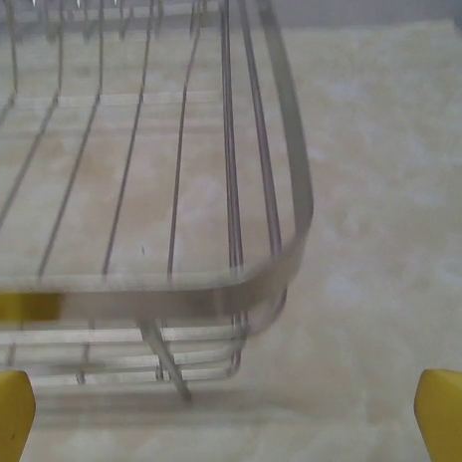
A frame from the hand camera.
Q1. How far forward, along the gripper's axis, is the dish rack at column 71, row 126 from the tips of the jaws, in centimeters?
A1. Still 23.8 centimeters.

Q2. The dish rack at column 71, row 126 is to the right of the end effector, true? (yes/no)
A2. no

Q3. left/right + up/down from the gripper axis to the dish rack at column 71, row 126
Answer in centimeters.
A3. Go 11.6 centimeters left and 2.3 centimeters up.

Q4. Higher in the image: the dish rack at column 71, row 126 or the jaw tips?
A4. The dish rack at column 71, row 126 is higher in the image.

